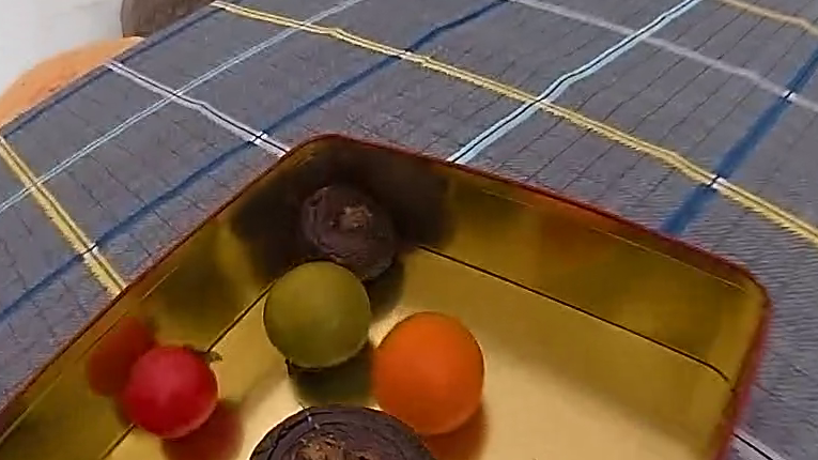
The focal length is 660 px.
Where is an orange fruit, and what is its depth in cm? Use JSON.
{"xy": [429, 372], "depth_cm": 18.9}
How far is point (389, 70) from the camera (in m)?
0.372
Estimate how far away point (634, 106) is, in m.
0.303
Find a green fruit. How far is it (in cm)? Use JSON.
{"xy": [317, 313], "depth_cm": 21.2}
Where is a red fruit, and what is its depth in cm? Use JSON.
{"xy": [172, 392], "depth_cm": 20.8}
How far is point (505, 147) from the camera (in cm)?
30.0
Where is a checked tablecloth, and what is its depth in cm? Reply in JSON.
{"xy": [667, 108], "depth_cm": 29.8}
